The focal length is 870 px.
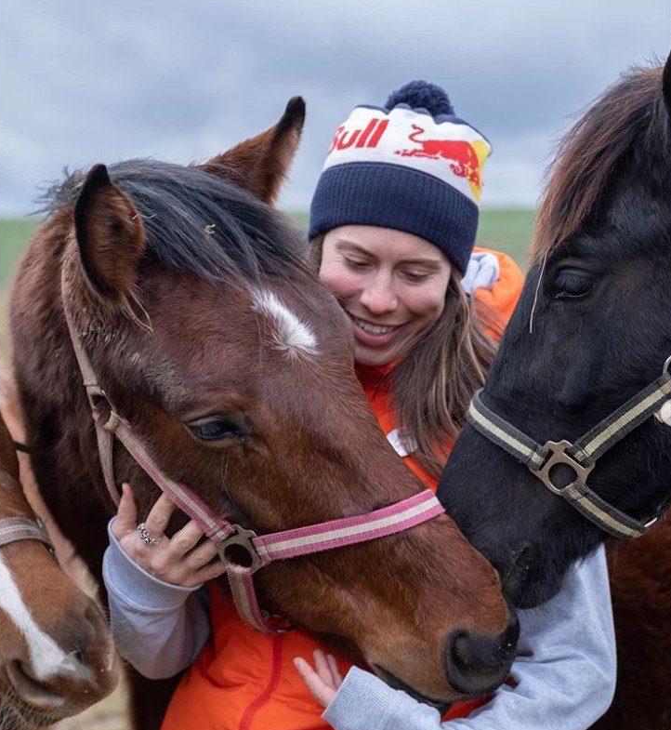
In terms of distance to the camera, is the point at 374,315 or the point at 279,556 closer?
the point at 279,556

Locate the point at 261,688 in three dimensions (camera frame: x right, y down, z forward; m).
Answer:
(-0.20, 0.88, 2.35)

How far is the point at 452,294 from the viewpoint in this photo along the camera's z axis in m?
2.88

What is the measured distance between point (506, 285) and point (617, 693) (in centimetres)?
148

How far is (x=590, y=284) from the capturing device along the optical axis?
2341 mm

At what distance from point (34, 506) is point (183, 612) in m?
0.66

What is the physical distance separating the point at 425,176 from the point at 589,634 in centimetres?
148

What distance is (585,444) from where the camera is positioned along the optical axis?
2.34 metres

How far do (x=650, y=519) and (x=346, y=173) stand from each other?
4.69 feet

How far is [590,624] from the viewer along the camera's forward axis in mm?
2411

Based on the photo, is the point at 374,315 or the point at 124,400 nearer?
the point at 124,400

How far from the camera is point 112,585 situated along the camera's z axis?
2.35 meters

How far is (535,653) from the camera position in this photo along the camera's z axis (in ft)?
7.95

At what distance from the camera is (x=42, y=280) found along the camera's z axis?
244 centimetres

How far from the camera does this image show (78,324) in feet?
7.49

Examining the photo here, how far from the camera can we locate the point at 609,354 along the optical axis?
7.55 feet

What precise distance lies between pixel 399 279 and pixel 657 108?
0.90m

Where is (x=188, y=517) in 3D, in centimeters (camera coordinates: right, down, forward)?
(-39, 40, 228)

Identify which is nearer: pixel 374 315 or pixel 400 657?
pixel 400 657

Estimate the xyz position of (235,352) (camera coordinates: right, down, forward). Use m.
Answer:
(-0.24, -0.03, 2.11)

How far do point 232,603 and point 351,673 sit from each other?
489 millimetres
